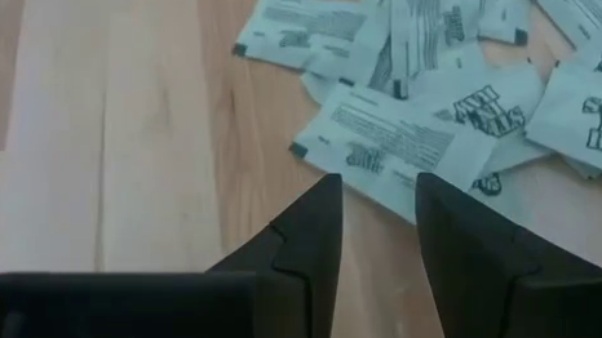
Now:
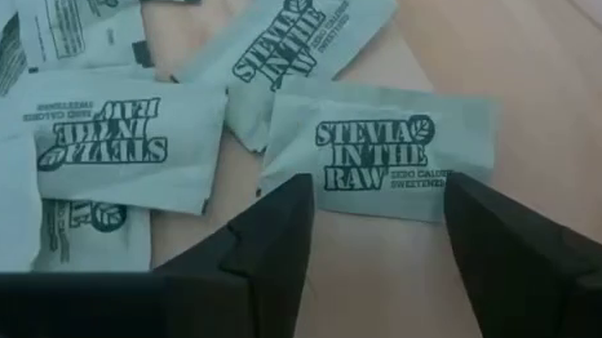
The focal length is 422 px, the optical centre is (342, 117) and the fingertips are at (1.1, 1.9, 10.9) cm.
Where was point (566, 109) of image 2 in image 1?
out of view
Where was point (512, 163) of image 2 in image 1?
out of view
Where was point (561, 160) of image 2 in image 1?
out of view
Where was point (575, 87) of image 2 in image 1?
out of view
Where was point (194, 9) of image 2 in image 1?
[520, 50]
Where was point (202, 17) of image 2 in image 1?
[527, 57]
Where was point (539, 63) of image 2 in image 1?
out of view
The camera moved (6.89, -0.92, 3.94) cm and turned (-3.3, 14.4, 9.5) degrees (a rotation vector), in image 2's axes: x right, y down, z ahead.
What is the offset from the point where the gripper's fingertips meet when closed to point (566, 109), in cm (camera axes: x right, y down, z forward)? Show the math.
In image 1: out of view, so can't triangulate
Estimated depth ≈ 12.7 cm
Right of the camera = (x - centre x) * depth / focal length = (566 - 342) * 12.7 / 422 = 6.7 cm
Down from the camera = (y - centre y) * depth / focal length = (109 - 117) * 12.7 / 422 = -0.2 cm
Offset = (right, down, depth) - fingertips = (6.7, -0.2, 12.7) - (1.1, 1.9, 10.9) = (5.6, -2.1, 1.8) cm
Between the fingers? no
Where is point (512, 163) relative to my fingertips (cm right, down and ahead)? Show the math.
In image 1: out of view, so can't triangulate
Estimated depth ≈ 12.1 cm
Right of the camera = (x - centre x) * depth / focal length = (512 - 342) * 12.1 / 422 = 4.9 cm
Down from the camera = (y - centre y) * depth / focal length = (163 - 117) * 12.1 / 422 = 1.3 cm
Offset = (right, down, depth) - fingertips = (4.9, 1.3, 12.1) - (1.1, 1.9, 10.9) = (3.8, -0.6, 1.2) cm
Between the fingers? maybe
